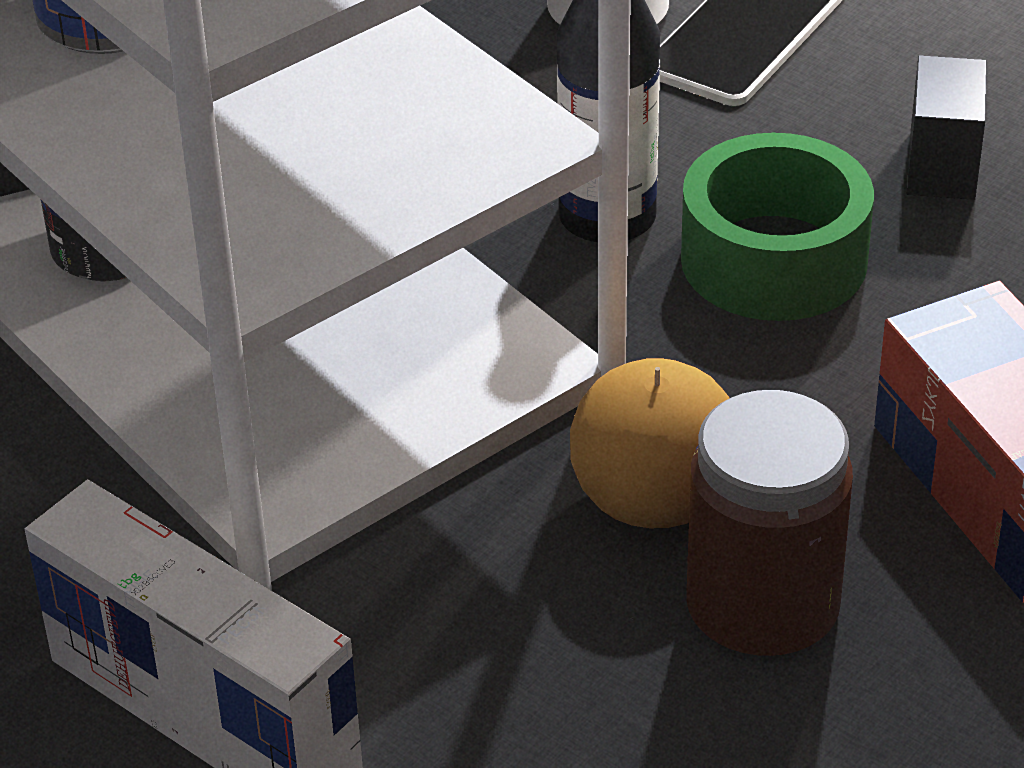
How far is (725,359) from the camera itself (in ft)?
4.44

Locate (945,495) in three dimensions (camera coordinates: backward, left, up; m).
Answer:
(-1.263, -0.211, -0.054)

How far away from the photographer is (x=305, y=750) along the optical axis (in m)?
1.11

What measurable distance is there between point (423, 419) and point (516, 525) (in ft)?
0.26

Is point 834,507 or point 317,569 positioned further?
point 317,569

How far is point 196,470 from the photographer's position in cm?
127.9

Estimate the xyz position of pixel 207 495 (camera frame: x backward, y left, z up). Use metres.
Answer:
(-1.266, 0.148, -0.054)

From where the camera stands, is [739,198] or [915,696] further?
[739,198]

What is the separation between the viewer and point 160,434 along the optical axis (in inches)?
51.13

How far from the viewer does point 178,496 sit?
126.8 cm

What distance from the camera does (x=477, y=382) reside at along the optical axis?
132.2 cm

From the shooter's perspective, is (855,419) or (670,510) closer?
(670,510)

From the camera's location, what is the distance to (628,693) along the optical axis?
1.19 metres

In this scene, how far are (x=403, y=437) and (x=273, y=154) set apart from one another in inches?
6.29

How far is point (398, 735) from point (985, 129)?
1.803ft

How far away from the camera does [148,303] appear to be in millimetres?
1373

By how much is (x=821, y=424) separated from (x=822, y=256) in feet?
0.70

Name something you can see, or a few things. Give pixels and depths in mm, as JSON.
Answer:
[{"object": "jar", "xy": [768, 522], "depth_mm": 1138}, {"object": "block", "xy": [947, 127], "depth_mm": 1416}]
